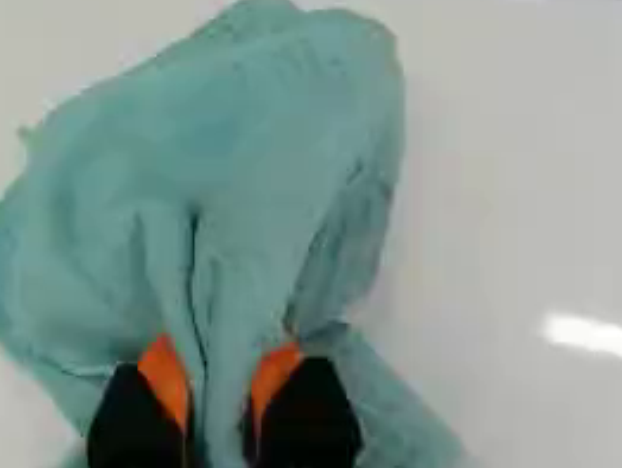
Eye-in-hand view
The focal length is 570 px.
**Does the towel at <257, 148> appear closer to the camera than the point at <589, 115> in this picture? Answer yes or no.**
yes

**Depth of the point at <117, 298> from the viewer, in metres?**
0.151 m

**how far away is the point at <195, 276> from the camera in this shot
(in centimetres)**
14.5 cm

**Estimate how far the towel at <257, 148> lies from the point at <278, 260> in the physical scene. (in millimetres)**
37 mm

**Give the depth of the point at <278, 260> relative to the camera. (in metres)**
0.147 m

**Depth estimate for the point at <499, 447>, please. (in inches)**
7.9 in

